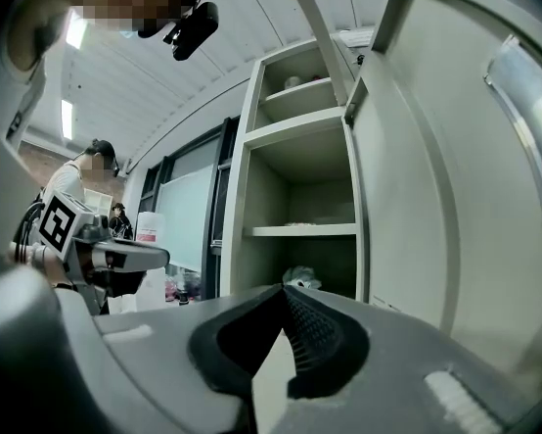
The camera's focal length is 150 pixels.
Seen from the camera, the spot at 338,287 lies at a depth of 51.8 centimeters.
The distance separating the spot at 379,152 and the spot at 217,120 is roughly 205.4 centimeters.
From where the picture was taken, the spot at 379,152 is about 15.2 centimeters away.
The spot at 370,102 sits 14.9 centimeters from the camera.
